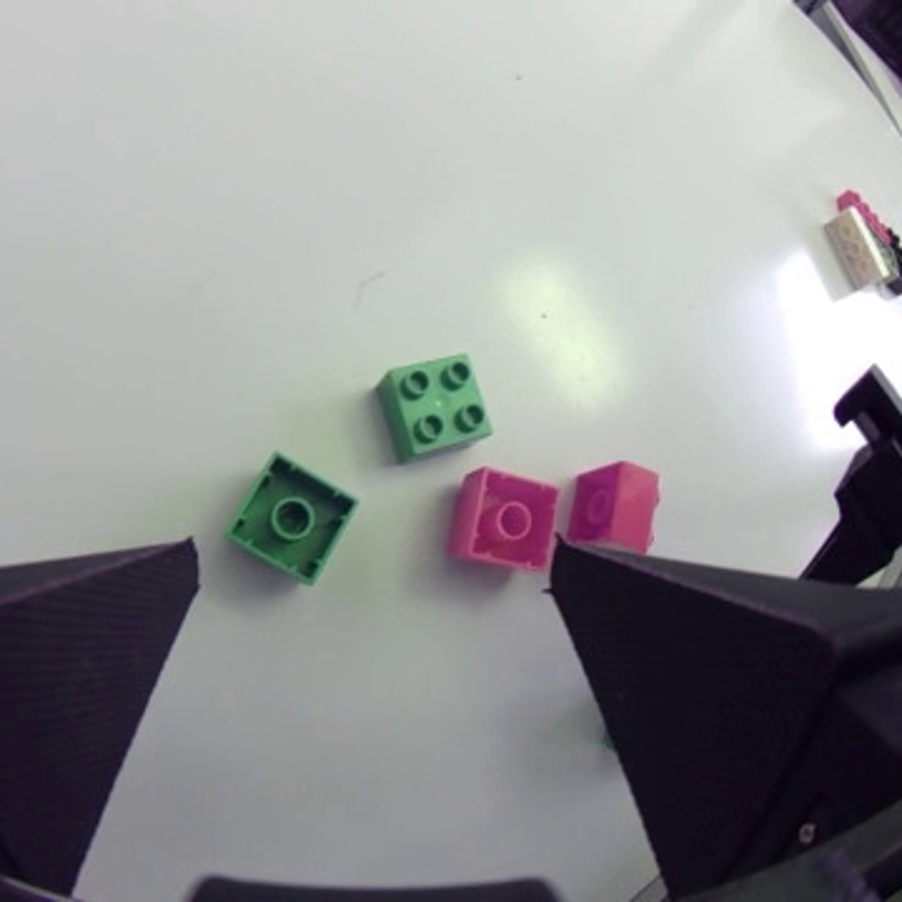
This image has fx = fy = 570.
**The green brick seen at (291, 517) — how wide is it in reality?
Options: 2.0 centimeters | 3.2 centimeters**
3.2 centimeters

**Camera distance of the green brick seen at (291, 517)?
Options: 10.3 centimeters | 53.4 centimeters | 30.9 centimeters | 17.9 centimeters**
17.9 centimeters

